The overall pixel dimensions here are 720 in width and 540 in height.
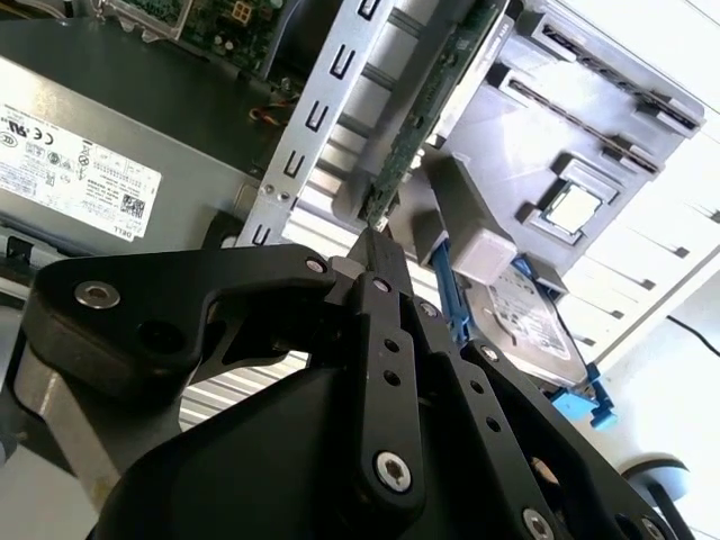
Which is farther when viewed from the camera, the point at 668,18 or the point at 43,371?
the point at 668,18

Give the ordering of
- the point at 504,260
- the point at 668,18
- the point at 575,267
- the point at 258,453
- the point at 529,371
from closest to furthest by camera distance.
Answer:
the point at 258,453 → the point at 504,260 → the point at 529,371 → the point at 668,18 → the point at 575,267

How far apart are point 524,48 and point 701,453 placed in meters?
2.19

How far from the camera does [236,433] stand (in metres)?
0.06

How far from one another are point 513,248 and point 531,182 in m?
0.14

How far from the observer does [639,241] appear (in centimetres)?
39.2

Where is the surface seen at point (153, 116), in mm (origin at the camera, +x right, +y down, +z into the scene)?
(-94, -70, 203)

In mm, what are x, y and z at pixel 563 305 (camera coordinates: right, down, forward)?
(198, 35, 429)

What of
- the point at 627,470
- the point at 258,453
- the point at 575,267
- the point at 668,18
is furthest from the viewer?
the point at 627,470

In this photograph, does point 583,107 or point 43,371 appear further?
point 583,107

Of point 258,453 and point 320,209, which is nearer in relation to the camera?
point 258,453

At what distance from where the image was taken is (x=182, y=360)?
68 millimetres

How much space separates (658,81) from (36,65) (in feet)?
1.25

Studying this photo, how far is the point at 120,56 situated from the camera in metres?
0.24

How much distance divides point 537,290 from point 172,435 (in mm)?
347

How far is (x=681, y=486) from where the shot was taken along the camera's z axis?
1914 mm

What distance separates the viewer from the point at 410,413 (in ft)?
0.24

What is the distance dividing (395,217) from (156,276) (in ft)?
1.00

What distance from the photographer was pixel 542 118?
0.33 meters

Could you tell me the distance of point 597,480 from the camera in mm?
84

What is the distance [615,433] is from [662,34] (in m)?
1.81

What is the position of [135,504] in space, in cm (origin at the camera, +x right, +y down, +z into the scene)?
(-2.5, 2.7, 5.0)

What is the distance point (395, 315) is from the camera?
0.11 metres
